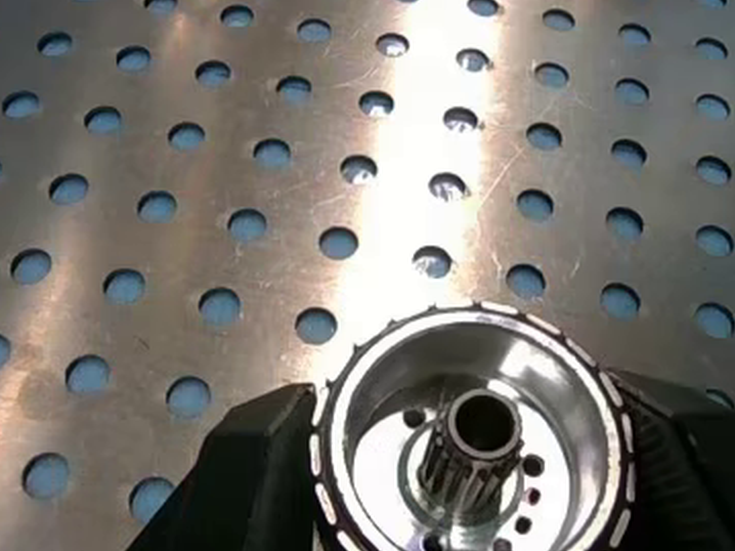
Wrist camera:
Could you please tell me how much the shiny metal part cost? Sorry, I can't tell its price from the photo.
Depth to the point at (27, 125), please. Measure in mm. 138 millimeters
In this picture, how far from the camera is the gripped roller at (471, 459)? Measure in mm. 90 millimeters
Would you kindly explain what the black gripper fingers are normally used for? They are normally used for grasping and holding objects.
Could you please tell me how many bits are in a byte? Eight bits
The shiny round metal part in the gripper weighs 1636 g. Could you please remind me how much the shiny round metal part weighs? 1636 g
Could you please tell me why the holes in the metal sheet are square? The holes in the metal sheet are actually round, not square.
